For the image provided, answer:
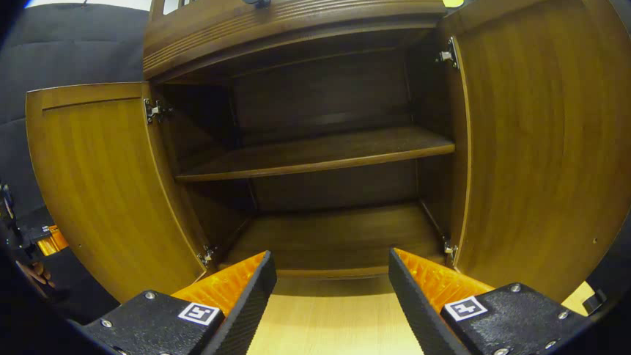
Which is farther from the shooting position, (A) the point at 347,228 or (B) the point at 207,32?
(A) the point at 347,228

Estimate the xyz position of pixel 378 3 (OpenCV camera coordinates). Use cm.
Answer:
(8.6, -27.4, 23.4)

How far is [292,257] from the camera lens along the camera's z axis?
0.565 meters

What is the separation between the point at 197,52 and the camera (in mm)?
307

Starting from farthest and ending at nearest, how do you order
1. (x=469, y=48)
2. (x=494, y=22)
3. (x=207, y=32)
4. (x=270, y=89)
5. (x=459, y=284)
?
(x=270, y=89), (x=207, y=32), (x=469, y=48), (x=494, y=22), (x=459, y=284)

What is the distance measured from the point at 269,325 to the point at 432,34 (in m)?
0.747

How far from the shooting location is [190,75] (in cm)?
38.4

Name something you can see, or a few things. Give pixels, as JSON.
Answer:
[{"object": "open shoe cabinet", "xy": [313, 152]}]

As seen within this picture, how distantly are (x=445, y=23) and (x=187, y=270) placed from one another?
0.706 meters

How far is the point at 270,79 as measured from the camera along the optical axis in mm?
640

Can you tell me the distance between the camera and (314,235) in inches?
25.52

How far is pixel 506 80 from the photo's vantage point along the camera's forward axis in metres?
0.166

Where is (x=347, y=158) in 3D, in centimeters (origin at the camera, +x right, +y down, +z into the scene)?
(4.9, -3.3, 36.5)

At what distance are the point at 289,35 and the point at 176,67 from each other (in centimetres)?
22.0

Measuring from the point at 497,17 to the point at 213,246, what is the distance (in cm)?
73.2

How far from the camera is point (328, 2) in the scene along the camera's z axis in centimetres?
24.6

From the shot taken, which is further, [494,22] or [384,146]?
[384,146]

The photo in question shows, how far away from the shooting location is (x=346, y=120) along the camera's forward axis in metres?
0.656
